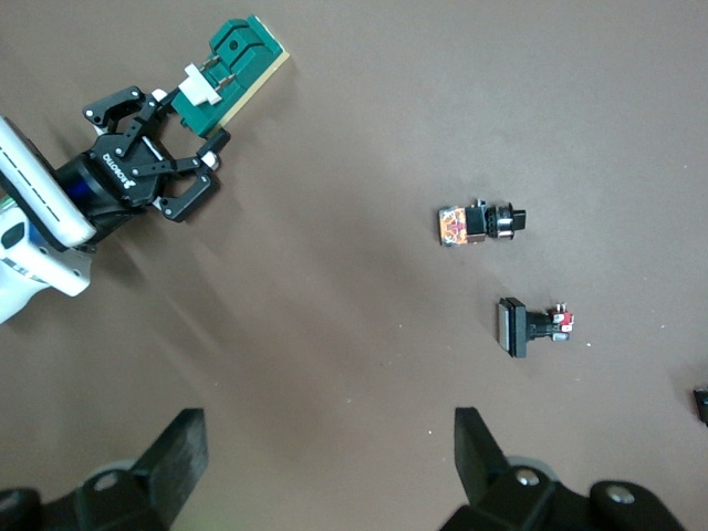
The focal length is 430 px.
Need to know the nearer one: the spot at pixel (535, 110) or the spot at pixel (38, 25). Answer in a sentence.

Of the spot at pixel (535, 110) and the spot at pixel (38, 25), the one in front from the camera's view is the spot at pixel (535, 110).

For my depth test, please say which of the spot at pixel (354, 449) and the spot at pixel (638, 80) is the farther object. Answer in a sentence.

Looking at the spot at pixel (354, 449) and the spot at pixel (638, 80), the one further back is the spot at pixel (354, 449).

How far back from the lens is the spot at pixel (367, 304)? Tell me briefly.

The spot at pixel (367, 304) sits 45.0 centimeters from the camera.

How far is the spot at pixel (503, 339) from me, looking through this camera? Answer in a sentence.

The spot at pixel (503, 339) appears at a camera distance of 41.1 centimeters.

